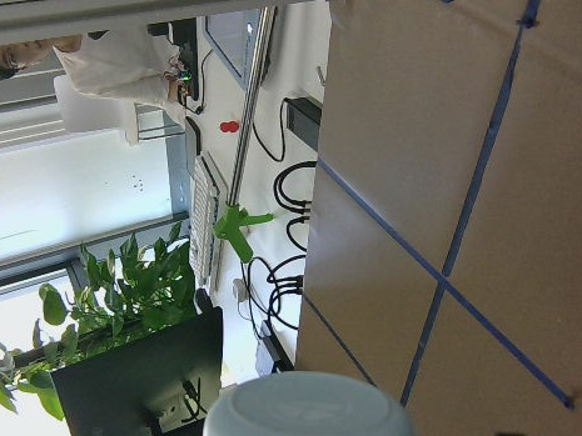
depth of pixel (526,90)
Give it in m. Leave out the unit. 0.434
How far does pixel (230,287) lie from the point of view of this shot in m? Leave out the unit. 1.418
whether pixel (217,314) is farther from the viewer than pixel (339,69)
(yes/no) yes
